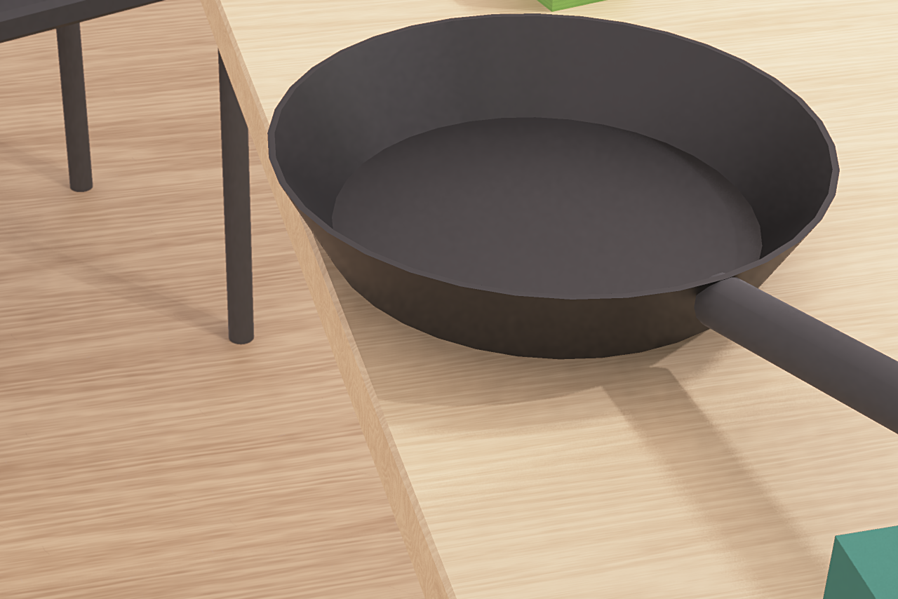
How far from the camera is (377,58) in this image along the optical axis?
890 mm

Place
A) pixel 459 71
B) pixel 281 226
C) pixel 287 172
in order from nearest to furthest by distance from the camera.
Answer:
pixel 287 172 < pixel 459 71 < pixel 281 226

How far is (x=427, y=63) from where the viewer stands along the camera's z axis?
2.968 feet

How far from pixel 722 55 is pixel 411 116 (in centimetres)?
14.5

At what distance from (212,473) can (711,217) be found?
1.159m

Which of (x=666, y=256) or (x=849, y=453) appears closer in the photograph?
(x=849, y=453)

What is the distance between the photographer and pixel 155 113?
8.324ft

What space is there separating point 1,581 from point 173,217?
647mm

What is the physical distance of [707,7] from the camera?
3.392 feet

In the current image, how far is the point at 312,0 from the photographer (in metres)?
1.025

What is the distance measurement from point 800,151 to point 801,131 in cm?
1.0

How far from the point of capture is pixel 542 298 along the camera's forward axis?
722 millimetres

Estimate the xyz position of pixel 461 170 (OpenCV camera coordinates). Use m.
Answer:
(0.006, -0.058, 0.876)

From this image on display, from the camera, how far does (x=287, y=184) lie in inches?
30.76

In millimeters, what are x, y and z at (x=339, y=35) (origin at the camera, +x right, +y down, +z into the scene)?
(-56, -135, 992)

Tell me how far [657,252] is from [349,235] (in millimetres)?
131

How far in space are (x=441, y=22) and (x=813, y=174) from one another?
195mm

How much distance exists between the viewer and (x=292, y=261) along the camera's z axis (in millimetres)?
2258

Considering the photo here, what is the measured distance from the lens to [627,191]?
2.842 ft

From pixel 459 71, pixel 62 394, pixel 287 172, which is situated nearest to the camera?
pixel 287 172

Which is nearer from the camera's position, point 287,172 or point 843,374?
point 843,374

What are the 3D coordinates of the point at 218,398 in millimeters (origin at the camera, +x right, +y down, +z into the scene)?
(-242, 103, 2037)
